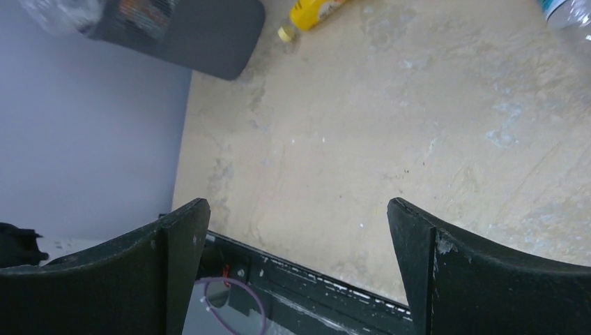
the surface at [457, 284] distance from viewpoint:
8.4 centimetres
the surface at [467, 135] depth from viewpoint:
40.0 centimetres
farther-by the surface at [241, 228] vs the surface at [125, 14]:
17.5 centimetres
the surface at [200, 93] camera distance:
80.6 centimetres
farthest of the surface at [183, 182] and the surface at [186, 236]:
The surface at [183, 182]
